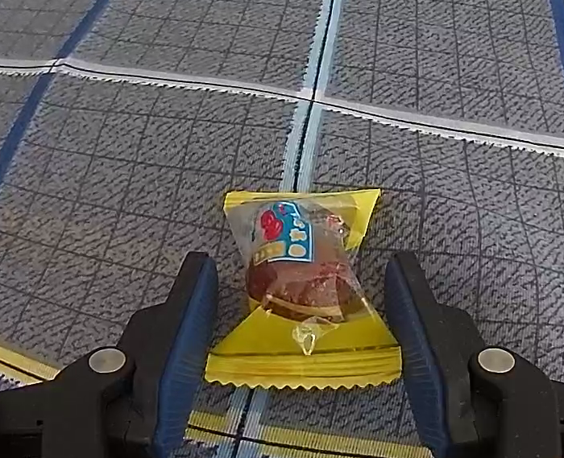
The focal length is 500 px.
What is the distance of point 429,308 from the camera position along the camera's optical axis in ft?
0.323

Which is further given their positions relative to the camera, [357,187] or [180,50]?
[180,50]

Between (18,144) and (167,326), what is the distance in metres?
0.109

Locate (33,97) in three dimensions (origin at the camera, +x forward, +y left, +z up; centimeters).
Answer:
(17.1, 9.7, 4.7)

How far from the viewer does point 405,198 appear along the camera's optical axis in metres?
0.145

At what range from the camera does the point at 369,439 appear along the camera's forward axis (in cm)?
11.2

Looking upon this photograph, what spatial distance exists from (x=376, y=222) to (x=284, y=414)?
0.197 ft

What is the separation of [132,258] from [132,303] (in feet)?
0.044

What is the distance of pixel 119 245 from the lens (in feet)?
0.458

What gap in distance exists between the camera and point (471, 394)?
78 mm

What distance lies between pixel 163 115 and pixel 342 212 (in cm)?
7.5

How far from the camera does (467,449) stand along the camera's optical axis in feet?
0.228

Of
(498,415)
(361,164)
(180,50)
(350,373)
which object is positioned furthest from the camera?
(180,50)

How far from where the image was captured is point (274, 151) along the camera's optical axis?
155mm

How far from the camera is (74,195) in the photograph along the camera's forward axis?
0.148 meters

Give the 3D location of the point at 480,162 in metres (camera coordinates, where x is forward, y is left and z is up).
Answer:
(0.150, -0.064, 0.020)

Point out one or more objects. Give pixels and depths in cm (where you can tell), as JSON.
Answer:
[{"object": "yellow-edged clear snack packet", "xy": [300, 278]}, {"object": "plaid cloth", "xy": [216, 12], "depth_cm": 19.3}]

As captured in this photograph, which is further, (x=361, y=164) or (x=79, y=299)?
(x=361, y=164)
